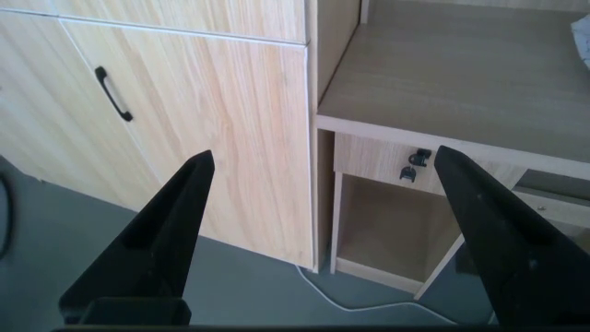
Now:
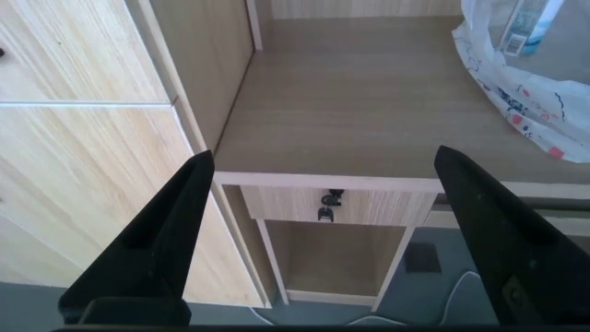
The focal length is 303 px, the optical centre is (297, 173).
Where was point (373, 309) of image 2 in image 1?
[416, 296]
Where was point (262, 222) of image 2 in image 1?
[340, 177]
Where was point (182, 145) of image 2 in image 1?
[300, 86]
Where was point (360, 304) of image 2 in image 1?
[403, 290]
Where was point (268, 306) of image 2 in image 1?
[315, 271]
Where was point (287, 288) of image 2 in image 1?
[338, 255]
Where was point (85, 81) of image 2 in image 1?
[242, 16]
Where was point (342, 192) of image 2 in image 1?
[430, 153]
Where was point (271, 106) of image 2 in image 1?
[372, 71]
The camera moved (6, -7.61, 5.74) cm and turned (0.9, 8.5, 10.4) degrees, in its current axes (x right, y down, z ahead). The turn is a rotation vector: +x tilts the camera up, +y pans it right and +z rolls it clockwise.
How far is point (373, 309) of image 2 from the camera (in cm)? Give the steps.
In image 1: (416, 296)
Lens distortion: small
Corrected for the turn = (416, 296) rotated by (-0.9, -8.5, -10.4) degrees = (387, 277)
Disparity in y = 277 - 309 = -32 px
Pixels from centre = 277 - 173 = 104 px
Depth = (focal length * move down - pixels from centre * move ahead) / disparity = (303 * (-7.61) - 104 * 5.74) / (-32) = (-2305.83 - 596.96) / (-32) = -2902.79 / (-32) = 90.7 cm
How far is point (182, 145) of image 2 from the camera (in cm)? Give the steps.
In image 1: (300, 86)
Lens distortion: small
Corrected for the turn = (300, 86) rotated by (-0.9, -8.5, -10.4) degrees = (240, 95)
Disparity in x = 240 - 182 = 58 px
Pixels from centre = 240 - 297 = -57 px
Depth = (focal length * move right - pixels from centre * move ahead) / disparity = (303 * 6 - (-57) * 5.74) / 58 = (1818 - (-327.18)) / 58 = 2145.18 / 58 = 37.0 cm
